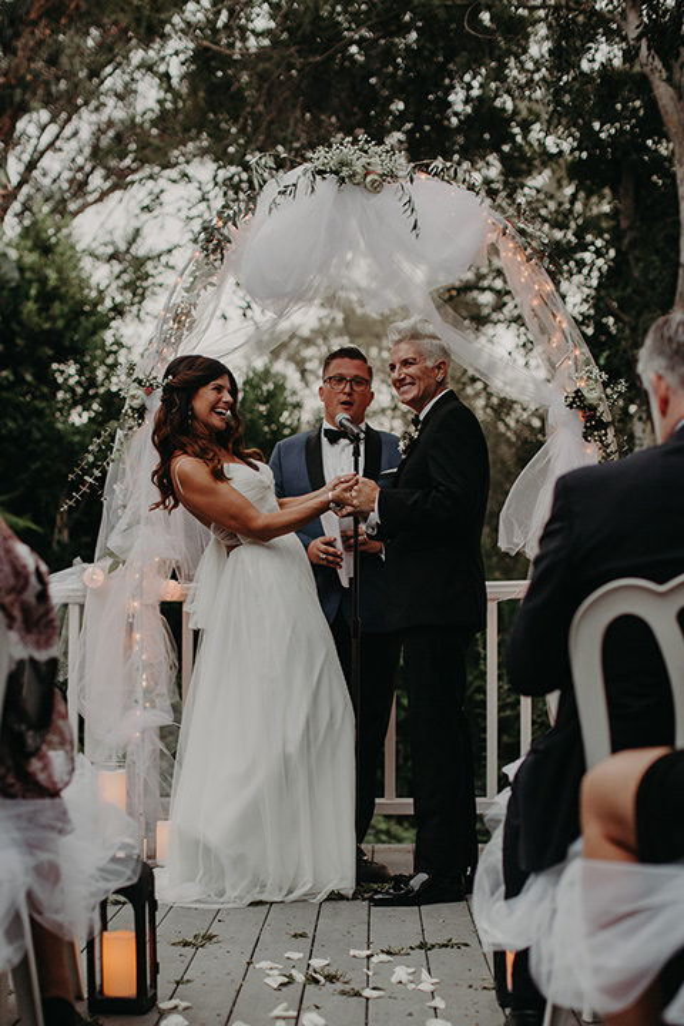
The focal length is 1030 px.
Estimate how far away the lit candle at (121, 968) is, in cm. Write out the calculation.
Edge pixels: (118, 929), (119, 998)
Physical size parallel to the image plane ≈ 14.9 cm
Size in pixels = √((119 − 118)² + (998 − 929)²) = 69 px
Depth = focal length × physical size / size in pixels = 1030 × 14.9 / 69 = 222.4 cm
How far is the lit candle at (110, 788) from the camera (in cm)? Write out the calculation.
Edge pixels: (121, 769), (121, 810)
Physical size parallel to the image plane ≈ 14.1 cm
Size in pixels = 810 − 769 = 41 px
Depth = focal length × physical size / size in pixels = 1030 × 14.1 / 41 = 354.2 cm
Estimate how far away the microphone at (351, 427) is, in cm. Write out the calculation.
Edge pixels: (336, 415), (362, 438)
Physical size parallel to the image plane ≈ 11.3 cm
Size in pixels = √((362 − 336)² + (438 − 415)²) = 35 px
Depth = focal length × physical size / size in pixels = 1030 × 11.3 / 35 = 332.5 cm
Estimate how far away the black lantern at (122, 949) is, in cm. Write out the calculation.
Edge pixels: (143, 863), (148, 1013)
Physical size parallel to the image plane ≈ 32.5 cm
Size in pixels = √((148 − 143)² + (1013 − 863)²) = 150 px
Depth = focal length × physical size / size in pixels = 1030 × 32.5 / 150 = 223.2 cm
